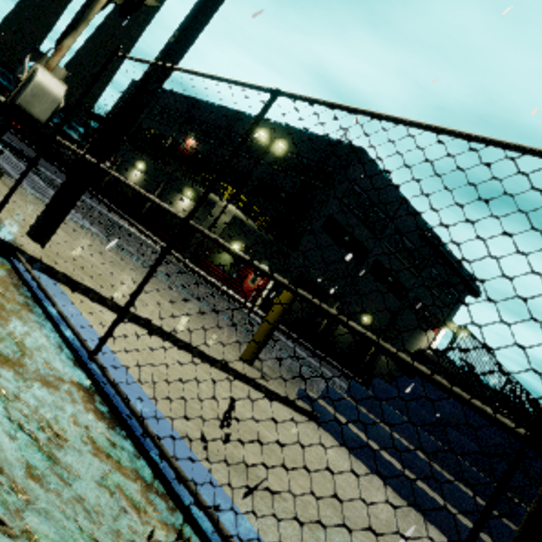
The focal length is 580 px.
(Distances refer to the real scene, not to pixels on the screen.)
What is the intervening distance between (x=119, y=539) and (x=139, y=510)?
1.02ft

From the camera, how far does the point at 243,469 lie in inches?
154

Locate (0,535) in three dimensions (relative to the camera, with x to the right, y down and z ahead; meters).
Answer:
(-0.78, 0.73, 1.74)

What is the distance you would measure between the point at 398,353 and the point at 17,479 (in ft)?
4.92

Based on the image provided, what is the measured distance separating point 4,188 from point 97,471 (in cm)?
632

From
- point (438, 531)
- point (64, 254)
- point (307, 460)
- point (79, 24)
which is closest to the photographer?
point (307, 460)

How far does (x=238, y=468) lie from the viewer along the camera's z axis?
12.7ft

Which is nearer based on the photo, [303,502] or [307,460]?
[303,502]

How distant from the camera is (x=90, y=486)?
2.38 m

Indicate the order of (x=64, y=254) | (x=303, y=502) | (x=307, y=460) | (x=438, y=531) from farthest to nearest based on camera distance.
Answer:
(x=438, y=531) > (x=64, y=254) > (x=307, y=460) > (x=303, y=502)

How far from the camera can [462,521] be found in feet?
23.2

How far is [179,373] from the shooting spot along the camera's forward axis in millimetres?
5217

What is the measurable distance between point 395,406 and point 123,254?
17.3ft

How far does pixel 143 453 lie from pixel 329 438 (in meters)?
5.14

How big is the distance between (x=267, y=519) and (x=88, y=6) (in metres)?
8.03

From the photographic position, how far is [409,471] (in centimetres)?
804

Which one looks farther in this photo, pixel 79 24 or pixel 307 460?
pixel 79 24

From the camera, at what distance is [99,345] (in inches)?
142

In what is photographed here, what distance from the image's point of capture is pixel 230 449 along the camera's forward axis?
414 centimetres

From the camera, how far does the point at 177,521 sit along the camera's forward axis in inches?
106

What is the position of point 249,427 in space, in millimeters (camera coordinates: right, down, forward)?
(-231, 1233, 5164)

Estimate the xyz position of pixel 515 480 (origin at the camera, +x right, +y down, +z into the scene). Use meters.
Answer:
(2.93, 2.46, 8.35)
